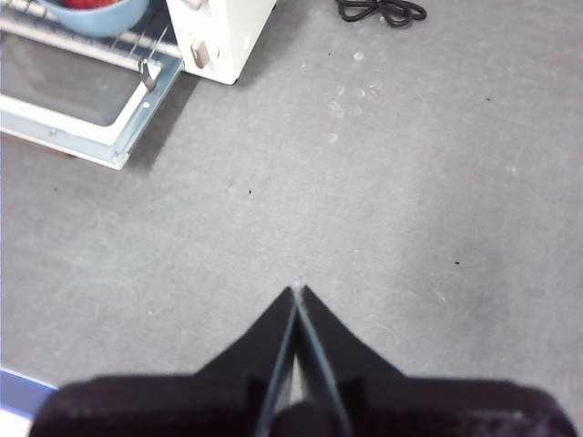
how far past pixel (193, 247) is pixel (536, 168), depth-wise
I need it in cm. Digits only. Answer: 6.8
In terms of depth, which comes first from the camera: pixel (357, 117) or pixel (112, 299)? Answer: pixel (112, 299)
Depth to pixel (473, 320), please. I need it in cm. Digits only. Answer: 43.7
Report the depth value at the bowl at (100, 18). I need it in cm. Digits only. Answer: 43.8
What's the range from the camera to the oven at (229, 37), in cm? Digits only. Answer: 44.2
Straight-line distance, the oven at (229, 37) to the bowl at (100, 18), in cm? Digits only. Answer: 13.7
